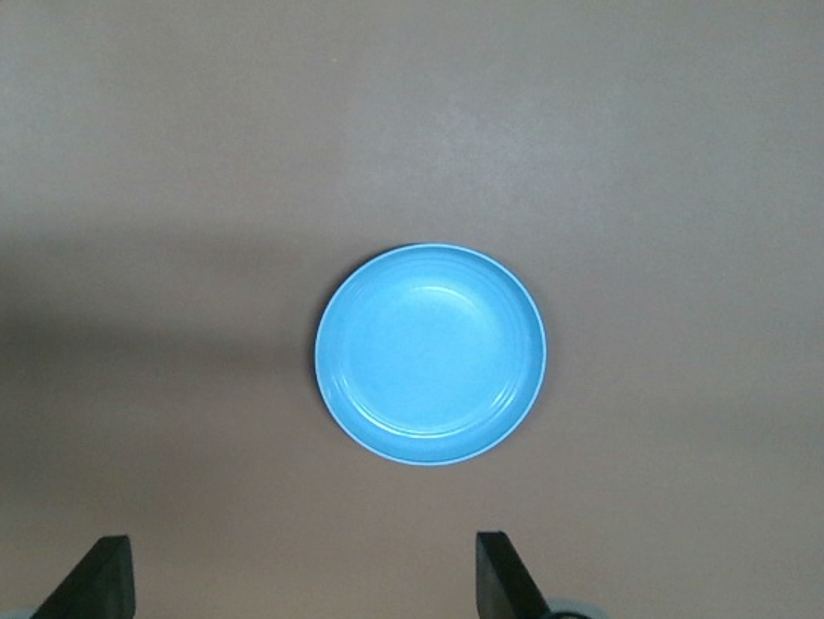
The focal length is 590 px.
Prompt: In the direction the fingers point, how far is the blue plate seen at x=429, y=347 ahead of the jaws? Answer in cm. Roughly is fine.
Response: 36cm

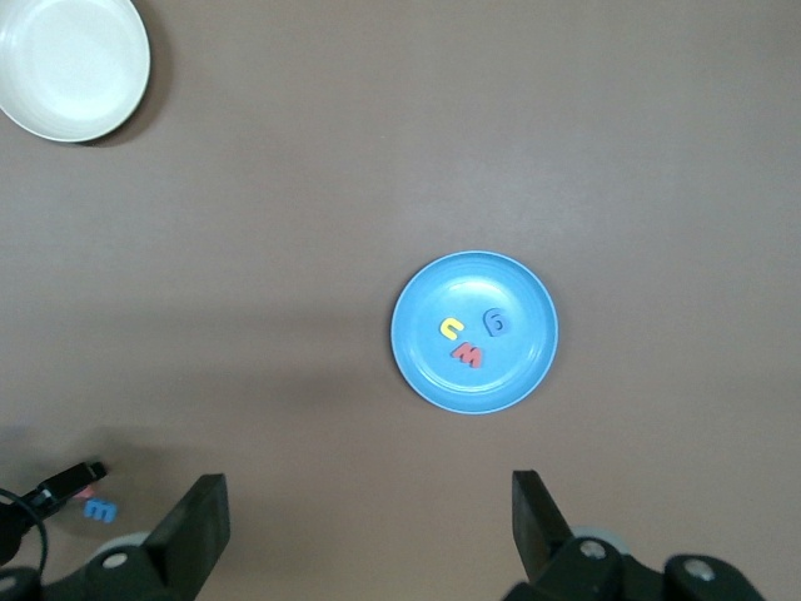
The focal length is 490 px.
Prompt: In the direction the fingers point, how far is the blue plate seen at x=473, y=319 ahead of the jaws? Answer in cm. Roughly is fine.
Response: 43cm

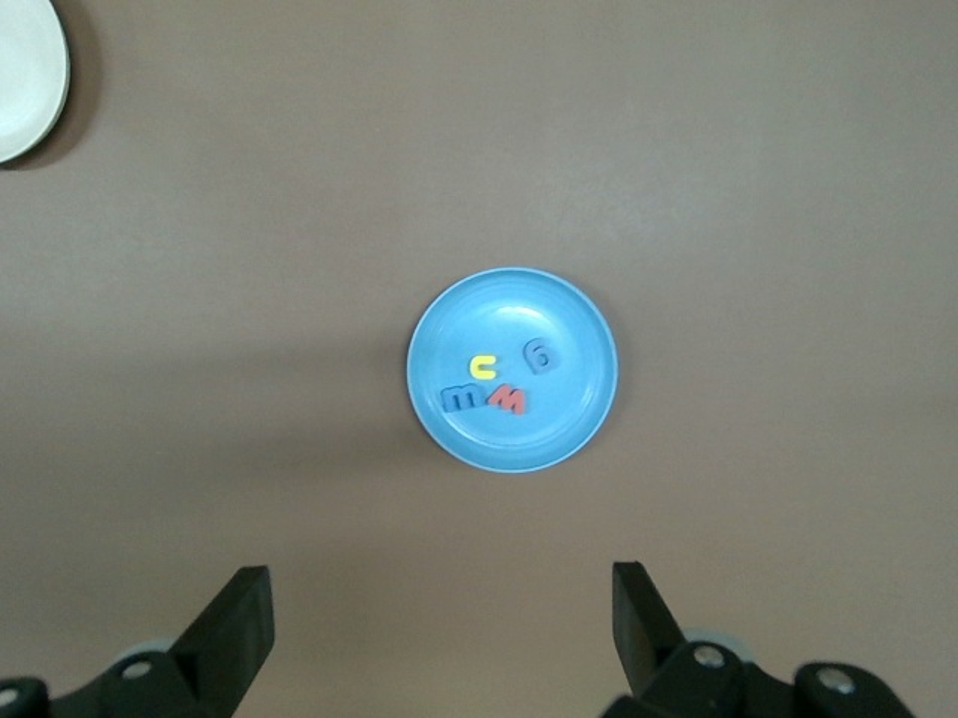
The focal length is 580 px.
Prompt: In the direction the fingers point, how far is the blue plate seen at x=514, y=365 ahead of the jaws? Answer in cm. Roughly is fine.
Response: 40cm

